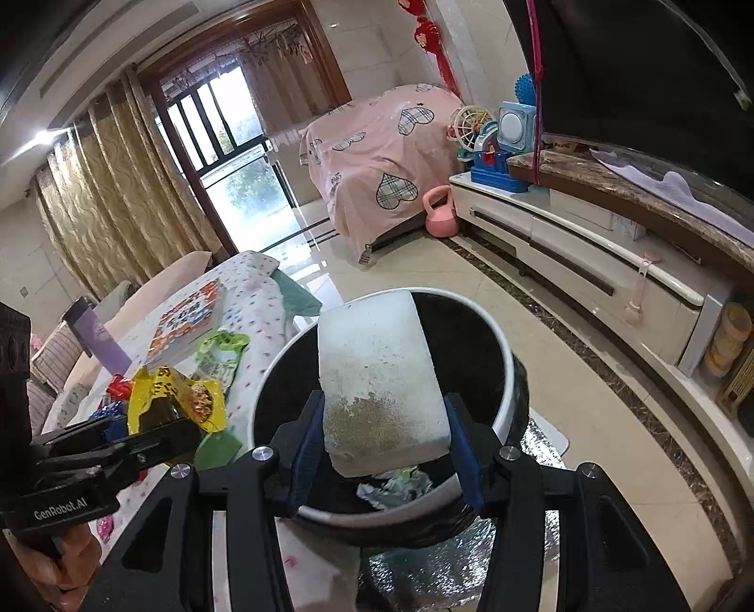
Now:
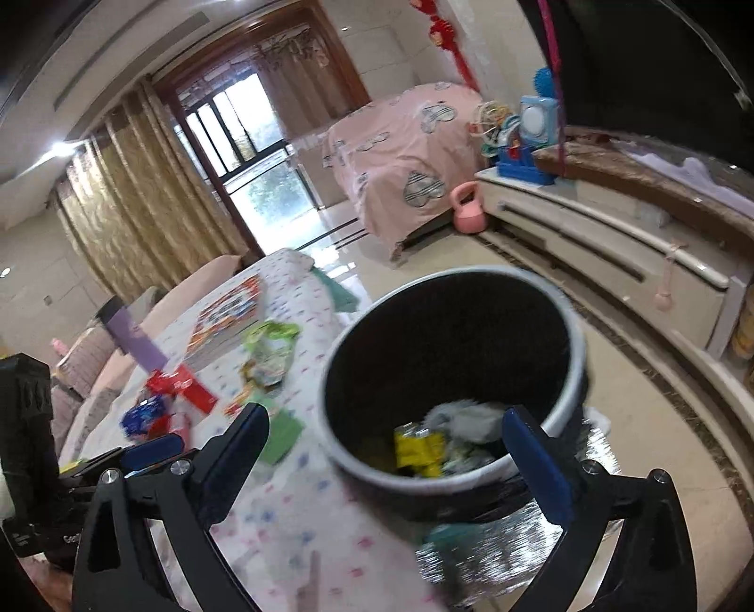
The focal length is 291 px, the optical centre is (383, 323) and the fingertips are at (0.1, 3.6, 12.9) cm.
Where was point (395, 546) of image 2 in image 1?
[320, 566]
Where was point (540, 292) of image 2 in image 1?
[481, 318]
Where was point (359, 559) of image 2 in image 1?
[289, 575]
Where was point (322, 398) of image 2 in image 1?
[255, 418]
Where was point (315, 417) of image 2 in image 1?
[249, 434]
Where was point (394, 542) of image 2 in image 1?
[319, 561]
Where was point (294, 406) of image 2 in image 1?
[235, 422]
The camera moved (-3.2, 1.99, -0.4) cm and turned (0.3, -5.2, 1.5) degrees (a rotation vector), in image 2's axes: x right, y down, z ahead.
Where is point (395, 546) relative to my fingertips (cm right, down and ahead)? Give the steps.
Same point in image 1: (320, 566)
Lens distortion: too large to triangulate
Estimated depth ≈ 14.3 cm
Right of the camera ≈ 0.8 cm
Down from the camera ≈ 14.1 cm
Offset = (right, down, depth) - fingertips = (0.8, 14.1, 14.3) - (0.1, 3.6, 12.9) = (0.7, 10.5, 1.4) cm
If I closed now, would that point be between the fingertips? no
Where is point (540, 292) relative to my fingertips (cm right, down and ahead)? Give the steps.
Same point in image 1: (481, 318)
Lens distortion: too large to triangulate
Estimated depth ≈ 19.7 cm
Right of the camera ≈ 12.0 cm
Down from the camera ≈ -2.3 cm
Offset = (right, down, depth) - fingertips = (12.0, -2.3, 19.7) - (0.1, 3.6, 12.9) = (11.9, -5.9, 6.8) cm
If I closed now, would that point be between the fingertips? no
